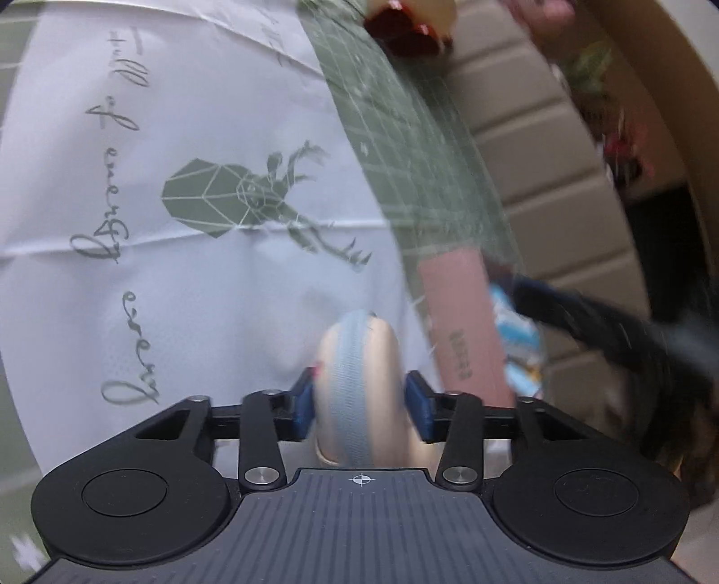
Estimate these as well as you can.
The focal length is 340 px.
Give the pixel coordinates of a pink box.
<463, 324>
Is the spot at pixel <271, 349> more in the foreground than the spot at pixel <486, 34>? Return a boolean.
True
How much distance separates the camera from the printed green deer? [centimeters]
18.4 cm
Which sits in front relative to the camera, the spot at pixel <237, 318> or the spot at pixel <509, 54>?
The spot at pixel <237, 318>
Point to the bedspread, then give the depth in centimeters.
<202, 134>, 16.3 cm
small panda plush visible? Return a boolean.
False
